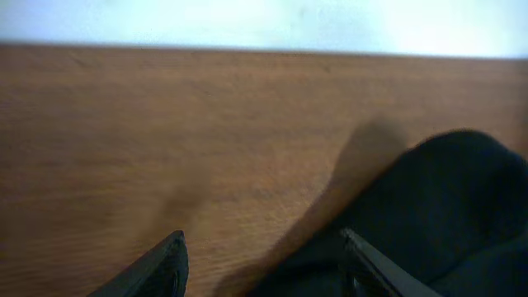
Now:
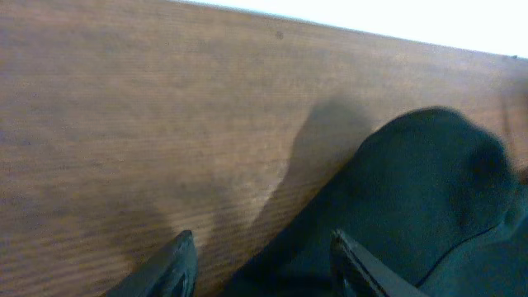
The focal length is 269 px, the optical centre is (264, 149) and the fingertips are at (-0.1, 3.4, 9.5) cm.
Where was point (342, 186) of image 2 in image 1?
[374, 194]
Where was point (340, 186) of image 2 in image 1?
[372, 194]
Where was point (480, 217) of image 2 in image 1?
[501, 227]
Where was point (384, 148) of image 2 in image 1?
[414, 165]
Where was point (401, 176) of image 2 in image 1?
[429, 187]
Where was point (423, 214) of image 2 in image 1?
[446, 222]
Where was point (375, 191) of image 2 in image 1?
[402, 200]
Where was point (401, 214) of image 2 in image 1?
[424, 221]
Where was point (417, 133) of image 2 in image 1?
[445, 153]
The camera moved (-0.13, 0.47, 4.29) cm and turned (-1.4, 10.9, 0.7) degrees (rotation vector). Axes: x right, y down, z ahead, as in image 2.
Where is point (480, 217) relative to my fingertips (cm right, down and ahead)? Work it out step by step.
Match in image 1: (501, 227)
Lens distortion: small
Corrected for the turn = (501, 227) rotated by (1.4, -10.9, -0.7) degrees = (422, 208)
Parallax in x = 422 − 480 = -58 px
Pixels from centre = 422 − 264 = 158 px
Depth = (focal length × move right − pixels from centre × move ahead) / parallax = (269 × (-0.13) − 158 × 4.29) / (-58) = (-34.97 − 677.82) / (-58) = -712.79 / (-58) = 12.3 cm
Right of the camera ≈ 10.0 cm
Down from the camera ≈ 3.2 cm
Offset = (right, down, depth) − fingertips = (10.0, 3.2, 12.3) − (-0.1, 3.4, 9.5) = (10.1, -0.2, 2.8) cm
Would closing now pinch that exact spot? no
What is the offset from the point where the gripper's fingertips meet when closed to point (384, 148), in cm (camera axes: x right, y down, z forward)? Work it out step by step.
Match in image 1: (414, 165)
Lens distortion: small
Corrected for the turn = (414, 165) rotated by (1.4, -10.9, -0.7) degrees = (353, 156)
Parallax in x = 353 − 384 = -31 px
Pixels from centre = 353 − 264 = 89 px
Depth = (focal length × move right − pixels from centre × move ahead) / parallax = (269 × (-0.13) − 89 × 4.29) / (-31) = (-34.97 − 381.81) / (-31) = -416.78 / (-31) = 13.4 cm
Right of the camera = (x − centre x) × depth / focal length = (384 − 264) × 13.4 / 269 = 6.0 cm
Down from the camera = (y − centre y) × depth / focal length = (148 − 149) × 13.4 / 269 = 0.0 cm
Offset = (right, down, depth) − fingertips = (6.0, 0.0, 13.4) − (-0.1, 3.4, 9.5) = (6.1, -3.4, 3.9) cm
Would closing now pinch that exact spot? no
